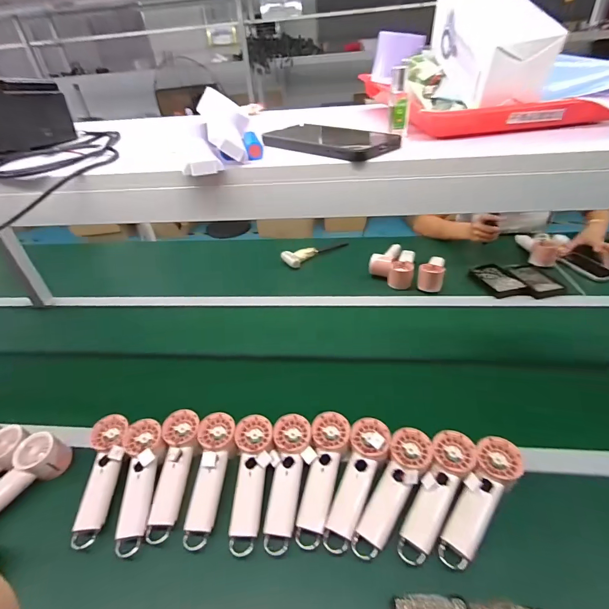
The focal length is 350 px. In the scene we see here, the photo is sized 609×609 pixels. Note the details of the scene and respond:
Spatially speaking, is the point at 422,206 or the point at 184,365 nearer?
the point at 184,365

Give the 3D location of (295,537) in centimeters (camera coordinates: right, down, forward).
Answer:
(-1.2, 33.1, 49.1)

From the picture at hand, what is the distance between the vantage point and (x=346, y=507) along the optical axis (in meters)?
0.51

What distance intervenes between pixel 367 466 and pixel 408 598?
0.16m

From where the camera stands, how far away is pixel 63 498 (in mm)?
563

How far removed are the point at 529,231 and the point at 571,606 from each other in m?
1.04

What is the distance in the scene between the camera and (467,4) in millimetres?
387

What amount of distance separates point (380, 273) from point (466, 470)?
61.3cm

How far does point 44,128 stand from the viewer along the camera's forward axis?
1.667 feet

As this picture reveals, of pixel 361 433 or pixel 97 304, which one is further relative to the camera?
pixel 97 304

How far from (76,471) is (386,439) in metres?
0.54

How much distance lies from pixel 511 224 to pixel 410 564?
1154mm

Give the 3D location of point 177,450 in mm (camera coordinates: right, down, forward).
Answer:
(-212, 244, 577)

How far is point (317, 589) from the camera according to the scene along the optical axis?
453 millimetres

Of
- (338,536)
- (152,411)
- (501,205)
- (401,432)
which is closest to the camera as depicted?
(338,536)

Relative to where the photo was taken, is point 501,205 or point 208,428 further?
point 501,205

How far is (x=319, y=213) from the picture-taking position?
1.65 metres

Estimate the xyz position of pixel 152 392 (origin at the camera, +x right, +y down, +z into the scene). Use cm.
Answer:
(-49.6, 28.9, 113.0)

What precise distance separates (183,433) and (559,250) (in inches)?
48.81

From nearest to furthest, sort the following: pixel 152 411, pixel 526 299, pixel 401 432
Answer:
pixel 401 432, pixel 526 299, pixel 152 411

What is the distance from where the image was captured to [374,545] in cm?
47.5

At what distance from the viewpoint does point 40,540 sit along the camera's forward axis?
509 mm

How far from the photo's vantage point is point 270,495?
1.746 ft
